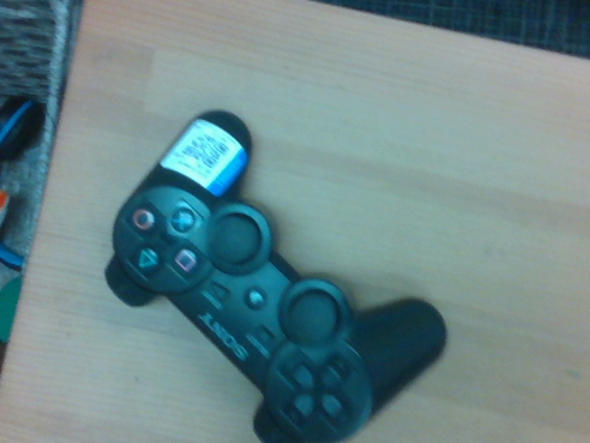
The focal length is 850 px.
Would you say the spot at (x=316, y=210) sits under 19 cm away from the camera? True or false?
false
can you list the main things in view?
a black sony game controller with a sticker on it, a light wooden surface
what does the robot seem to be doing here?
it seems to be looking down at a game controller, maybe getting ready to pick it up.
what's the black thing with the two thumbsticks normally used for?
it's used for playing video games.
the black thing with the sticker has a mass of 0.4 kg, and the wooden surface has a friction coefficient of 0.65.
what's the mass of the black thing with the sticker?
0.4 kg
Distance from camera to the gamepad located at (x=264, y=322): does it exceed 20 cm? True or false?
true
